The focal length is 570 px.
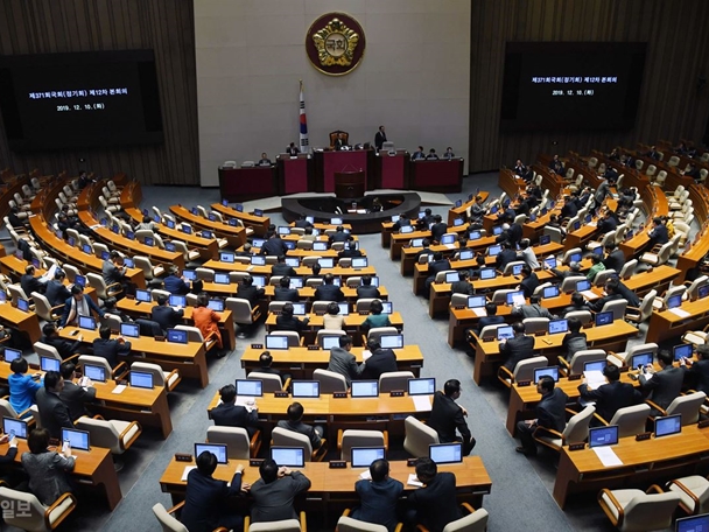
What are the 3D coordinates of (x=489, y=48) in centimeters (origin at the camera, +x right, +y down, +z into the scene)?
(477, -771, 2043)

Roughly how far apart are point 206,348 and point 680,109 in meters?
21.1

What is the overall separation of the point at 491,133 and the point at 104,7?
14.0 m

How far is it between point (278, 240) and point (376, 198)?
5.99 metres

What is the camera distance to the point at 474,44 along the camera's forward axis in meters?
20.3

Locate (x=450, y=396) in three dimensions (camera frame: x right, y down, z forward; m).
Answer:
(1.02, 1.37, 6.08)

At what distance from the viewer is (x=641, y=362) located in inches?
287

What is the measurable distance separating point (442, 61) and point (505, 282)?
1217 centimetres

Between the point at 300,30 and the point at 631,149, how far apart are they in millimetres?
13314

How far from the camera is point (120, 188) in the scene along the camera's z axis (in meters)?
19.1

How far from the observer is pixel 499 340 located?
319 inches

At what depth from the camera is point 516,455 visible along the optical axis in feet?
22.3

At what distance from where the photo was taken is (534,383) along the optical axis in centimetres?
698

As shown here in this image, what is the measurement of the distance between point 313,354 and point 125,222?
9.37m

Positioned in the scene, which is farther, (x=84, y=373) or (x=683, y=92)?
(x=683, y=92)

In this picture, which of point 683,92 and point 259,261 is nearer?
point 259,261

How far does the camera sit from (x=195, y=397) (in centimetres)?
808

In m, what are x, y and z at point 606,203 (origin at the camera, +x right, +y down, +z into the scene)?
(6.33, -1.56, 14.48)

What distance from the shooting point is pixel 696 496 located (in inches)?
206

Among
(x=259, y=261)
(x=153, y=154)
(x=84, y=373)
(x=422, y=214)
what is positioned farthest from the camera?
(x=153, y=154)

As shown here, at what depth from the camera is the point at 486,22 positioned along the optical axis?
66.0 ft

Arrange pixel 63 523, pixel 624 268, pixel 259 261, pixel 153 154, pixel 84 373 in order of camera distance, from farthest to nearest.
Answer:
pixel 153 154 → pixel 259 261 → pixel 624 268 → pixel 84 373 → pixel 63 523

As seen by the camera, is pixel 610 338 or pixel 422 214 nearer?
pixel 610 338
